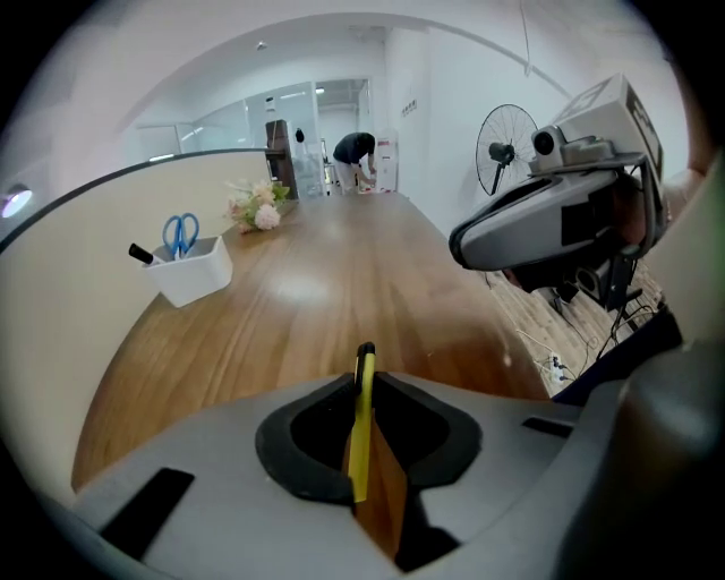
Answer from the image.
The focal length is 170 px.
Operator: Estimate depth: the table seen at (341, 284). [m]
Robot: It's 0.225 m away.
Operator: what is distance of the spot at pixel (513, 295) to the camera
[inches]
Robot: Somewhere near 43.4 in.
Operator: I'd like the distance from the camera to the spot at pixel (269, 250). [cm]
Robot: It's about 31.3 cm away.
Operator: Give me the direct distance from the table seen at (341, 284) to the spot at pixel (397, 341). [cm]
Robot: I get 10.6 cm.
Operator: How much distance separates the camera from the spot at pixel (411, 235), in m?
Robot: Looks like 0.337 m.
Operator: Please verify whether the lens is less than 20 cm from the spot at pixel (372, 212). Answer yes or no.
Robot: no
